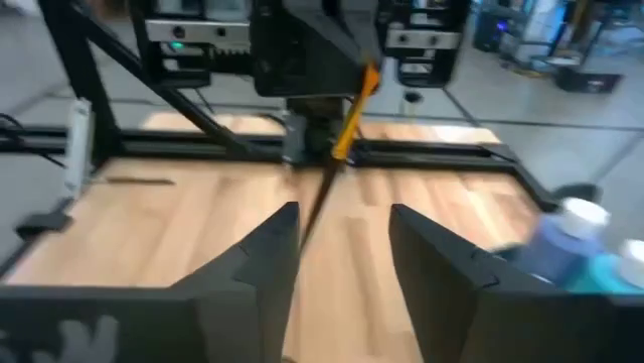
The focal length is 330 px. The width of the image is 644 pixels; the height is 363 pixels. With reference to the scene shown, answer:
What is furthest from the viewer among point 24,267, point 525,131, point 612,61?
point 612,61

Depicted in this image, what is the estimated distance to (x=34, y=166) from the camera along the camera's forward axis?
0.544m

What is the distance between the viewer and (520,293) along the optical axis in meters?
0.056

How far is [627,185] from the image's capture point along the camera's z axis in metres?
2.132

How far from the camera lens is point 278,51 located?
0.163m

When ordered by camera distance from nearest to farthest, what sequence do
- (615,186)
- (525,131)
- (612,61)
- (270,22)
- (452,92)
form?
(270,22), (615,186), (525,131), (452,92), (612,61)

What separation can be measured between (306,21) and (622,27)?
5.803 m

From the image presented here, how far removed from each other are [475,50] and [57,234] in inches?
208.22

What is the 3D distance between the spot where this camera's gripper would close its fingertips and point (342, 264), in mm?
315

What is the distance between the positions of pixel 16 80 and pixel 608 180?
4689mm

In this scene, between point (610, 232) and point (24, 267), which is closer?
point (24, 267)

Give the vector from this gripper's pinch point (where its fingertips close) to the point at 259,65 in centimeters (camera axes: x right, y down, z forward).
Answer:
(-4.1, -7.8, 5.6)

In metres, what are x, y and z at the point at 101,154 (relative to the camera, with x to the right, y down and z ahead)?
(-0.368, -0.048, 0.544)

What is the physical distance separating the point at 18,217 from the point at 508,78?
4.434 metres

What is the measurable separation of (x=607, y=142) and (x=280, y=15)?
11.147ft

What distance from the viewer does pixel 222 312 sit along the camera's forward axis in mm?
44

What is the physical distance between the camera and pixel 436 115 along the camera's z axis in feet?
9.352

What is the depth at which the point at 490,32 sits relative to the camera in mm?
4374

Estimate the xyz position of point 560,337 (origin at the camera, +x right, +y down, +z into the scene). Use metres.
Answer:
(0.030, 0.019, 0.041)

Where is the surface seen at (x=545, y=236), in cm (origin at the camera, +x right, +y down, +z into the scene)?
(19.8, 4.7, 28.3)

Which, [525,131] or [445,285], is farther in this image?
[525,131]

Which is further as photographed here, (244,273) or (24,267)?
(24,267)

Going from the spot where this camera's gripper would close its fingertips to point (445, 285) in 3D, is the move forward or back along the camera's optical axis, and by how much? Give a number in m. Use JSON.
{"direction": "back", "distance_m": 0.039}

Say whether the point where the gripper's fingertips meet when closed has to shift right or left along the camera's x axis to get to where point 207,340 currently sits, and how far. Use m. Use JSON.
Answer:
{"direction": "left", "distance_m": 0.024}

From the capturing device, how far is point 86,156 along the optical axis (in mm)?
499

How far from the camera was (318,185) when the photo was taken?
541 millimetres

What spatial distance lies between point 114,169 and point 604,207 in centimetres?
248.7
